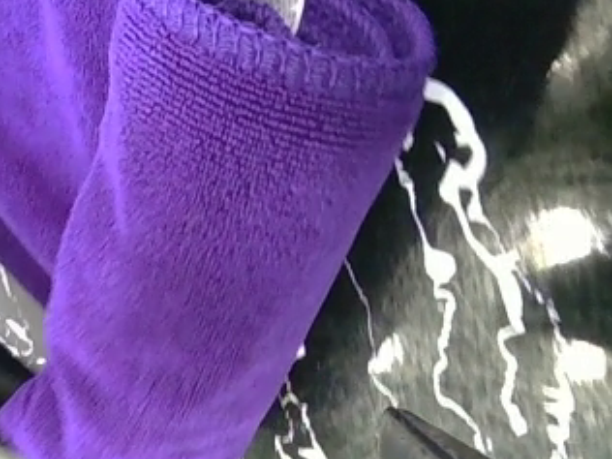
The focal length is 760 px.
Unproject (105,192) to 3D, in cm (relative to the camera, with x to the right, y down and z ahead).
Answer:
(-3.9, -0.7, 14.7)

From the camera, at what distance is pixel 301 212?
137 mm

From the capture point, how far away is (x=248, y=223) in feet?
0.453

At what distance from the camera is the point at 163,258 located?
0.146 m

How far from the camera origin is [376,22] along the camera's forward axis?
14.6 cm

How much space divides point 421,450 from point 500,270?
0.163ft

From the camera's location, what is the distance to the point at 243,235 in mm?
139

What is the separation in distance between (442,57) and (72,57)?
0.094 metres

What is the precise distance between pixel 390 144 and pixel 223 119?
0.097 ft

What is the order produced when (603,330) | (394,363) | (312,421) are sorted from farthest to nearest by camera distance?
(312,421) → (394,363) → (603,330)

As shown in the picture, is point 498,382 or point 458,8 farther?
point 498,382

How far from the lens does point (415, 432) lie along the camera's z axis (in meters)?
0.127

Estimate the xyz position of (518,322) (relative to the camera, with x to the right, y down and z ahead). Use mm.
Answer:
(42, 19, 161)

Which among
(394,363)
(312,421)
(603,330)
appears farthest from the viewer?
(312,421)

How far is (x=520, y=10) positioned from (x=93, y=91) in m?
0.104

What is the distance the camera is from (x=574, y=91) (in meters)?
0.139

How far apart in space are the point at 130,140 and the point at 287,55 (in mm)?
34

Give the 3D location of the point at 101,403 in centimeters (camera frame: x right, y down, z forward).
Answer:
(-4.5, 3.9, 16.2)

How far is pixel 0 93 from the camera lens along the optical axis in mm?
224

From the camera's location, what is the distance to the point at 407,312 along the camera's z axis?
176mm

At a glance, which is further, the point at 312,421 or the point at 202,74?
the point at 312,421

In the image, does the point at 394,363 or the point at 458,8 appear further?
the point at 394,363
